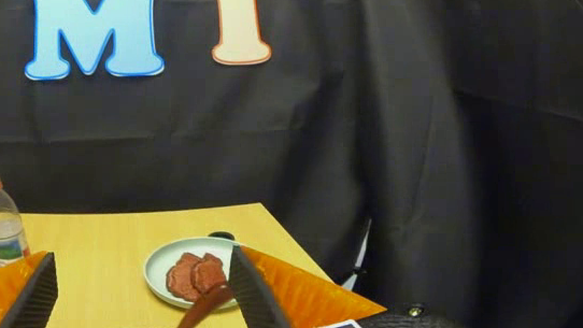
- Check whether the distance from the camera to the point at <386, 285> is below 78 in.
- yes
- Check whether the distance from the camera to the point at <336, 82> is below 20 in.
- no
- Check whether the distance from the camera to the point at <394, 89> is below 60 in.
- yes
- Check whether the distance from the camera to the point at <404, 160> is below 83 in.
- yes
